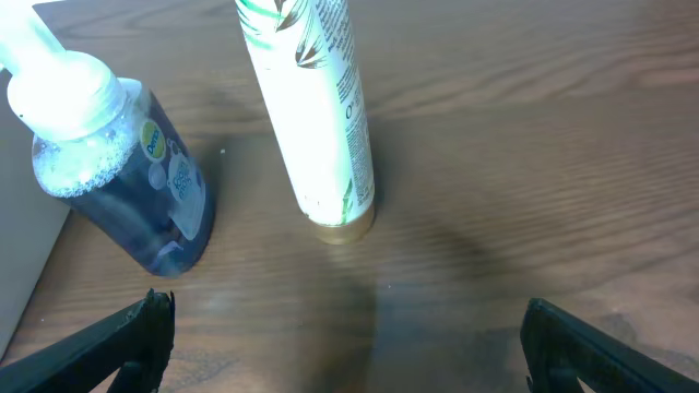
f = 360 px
Before grasping the bottle at (297,31), should you move the gripper right?
A) No
B) Yes
Answer:
A
Compute the distance along the gripper's forward axis from the finger tips to the bottle at (297,31).
A) 12.0 cm
B) 6.7 cm
C) 21.6 cm
Answer:
B
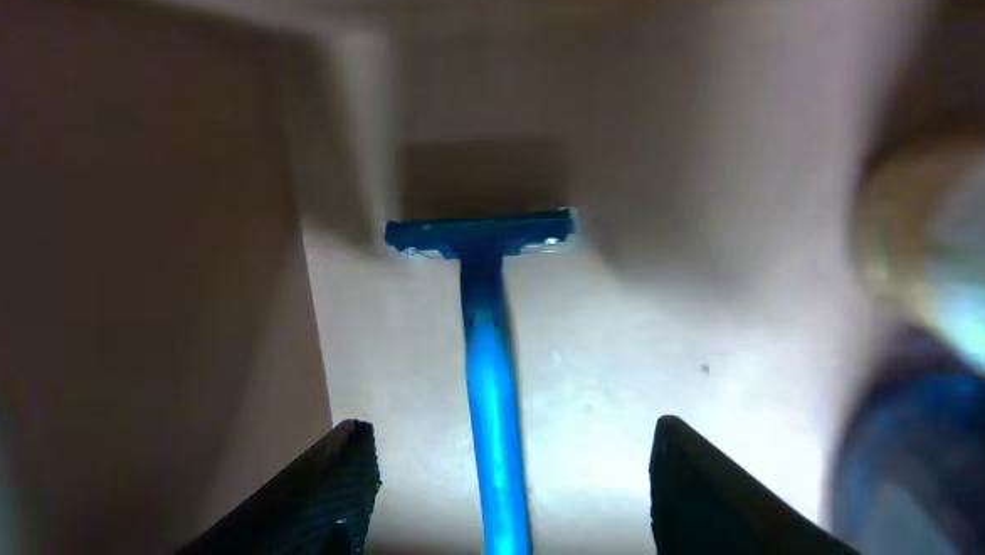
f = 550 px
Compute the distance along the gripper's forward axis from the finger tips to the blue razor at (481,241).
A) 3.8 cm
B) 8.0 cm
Answer:
A
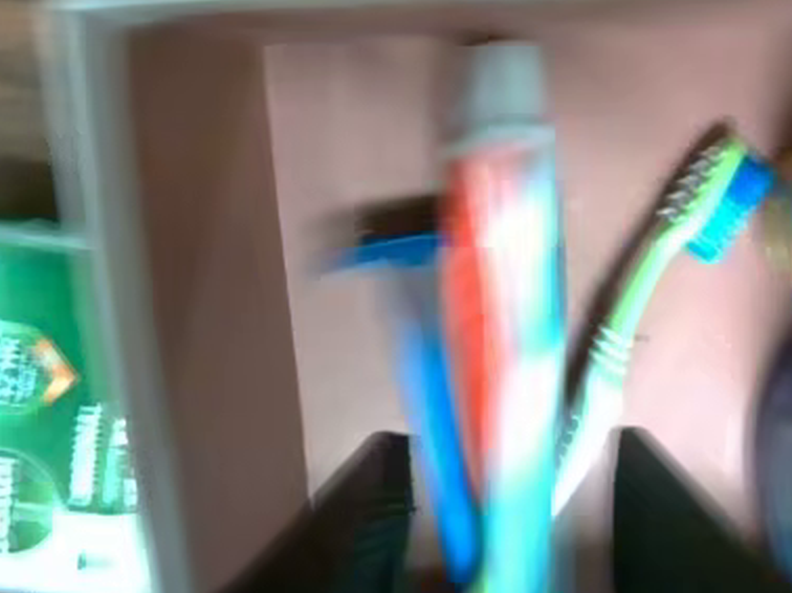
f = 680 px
Compute the distance along the gripper's forward axis from the finger tips to the toothbrush at (723,183).
A) 5.5 cm
B) 8.9 cm
Answer:
B
